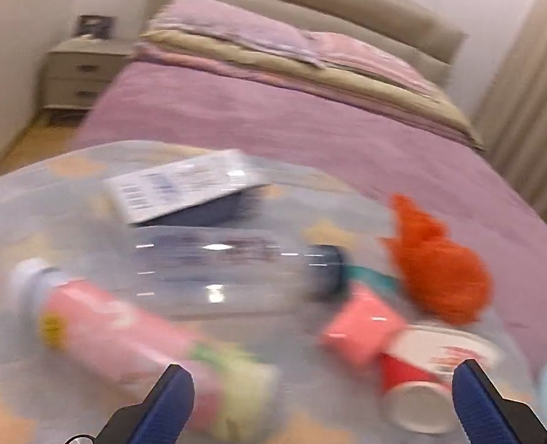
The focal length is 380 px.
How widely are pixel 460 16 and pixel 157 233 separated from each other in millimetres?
2664

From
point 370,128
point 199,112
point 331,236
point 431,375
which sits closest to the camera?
point 431,375

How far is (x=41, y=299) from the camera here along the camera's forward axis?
0.175m

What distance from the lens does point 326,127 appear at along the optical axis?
1.223m

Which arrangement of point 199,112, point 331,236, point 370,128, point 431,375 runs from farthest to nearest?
point 370,128, point 199,112, point 331,236, point 431,375

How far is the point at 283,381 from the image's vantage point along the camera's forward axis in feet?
0.746

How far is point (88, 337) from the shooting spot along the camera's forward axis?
0.167 m

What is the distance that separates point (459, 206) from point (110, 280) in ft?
3.481

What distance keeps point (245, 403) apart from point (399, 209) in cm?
20.5

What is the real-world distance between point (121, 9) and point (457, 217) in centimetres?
206.3

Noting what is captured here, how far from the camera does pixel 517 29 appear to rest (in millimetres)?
2115

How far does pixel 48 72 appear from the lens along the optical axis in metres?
1.630

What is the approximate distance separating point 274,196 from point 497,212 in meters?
1.082

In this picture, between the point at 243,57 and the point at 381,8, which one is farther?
the point at 381,8

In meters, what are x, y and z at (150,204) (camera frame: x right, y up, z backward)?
(-0.090, 0.014, -0.269)

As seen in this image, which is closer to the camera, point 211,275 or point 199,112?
point 211,275

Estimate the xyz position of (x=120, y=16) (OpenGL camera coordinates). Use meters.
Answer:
(-0.918, 1.208, -1.845)

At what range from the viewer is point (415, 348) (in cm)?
22.9

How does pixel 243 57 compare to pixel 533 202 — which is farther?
pixel 533 202

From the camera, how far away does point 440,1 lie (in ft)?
6.619

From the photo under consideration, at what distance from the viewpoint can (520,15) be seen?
6.705 ft

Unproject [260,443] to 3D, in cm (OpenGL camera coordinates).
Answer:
(-1.1, -12.5, -19.0)

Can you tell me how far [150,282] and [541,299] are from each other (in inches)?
36.98
